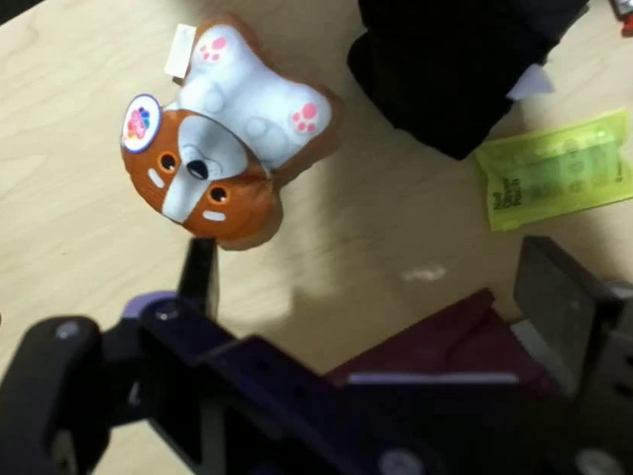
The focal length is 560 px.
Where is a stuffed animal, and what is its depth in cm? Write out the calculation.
Location: (221, 146)
Endpoints: (164, 215), (277, 72)
Apparent span = sqrt((277 - 164)**2 + (215 - 72)**2) = 182 px
Actual span ~ 11.1 cm
Depth = focal length * actual span / apparent span = 560 * 11.1 / 182 = 34.2 cm
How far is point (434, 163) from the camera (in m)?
0.38
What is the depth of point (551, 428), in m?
0.09
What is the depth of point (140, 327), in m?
0.11
